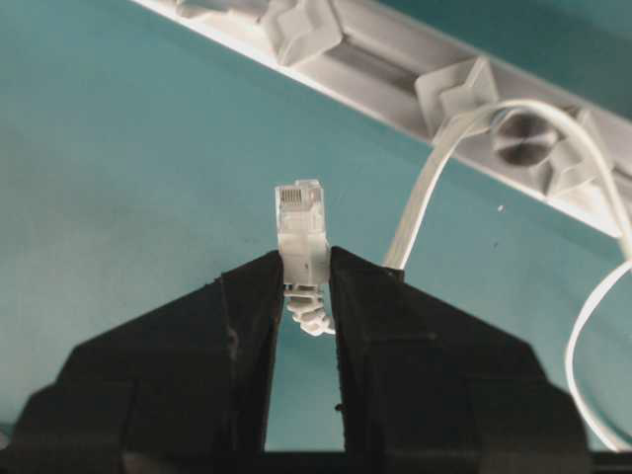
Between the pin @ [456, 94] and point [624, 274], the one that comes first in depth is the pin @ [456, 94].
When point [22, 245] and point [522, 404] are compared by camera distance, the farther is point [22, 245].
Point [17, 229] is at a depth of 27.3 cm.
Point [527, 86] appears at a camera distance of 17.8 cm.
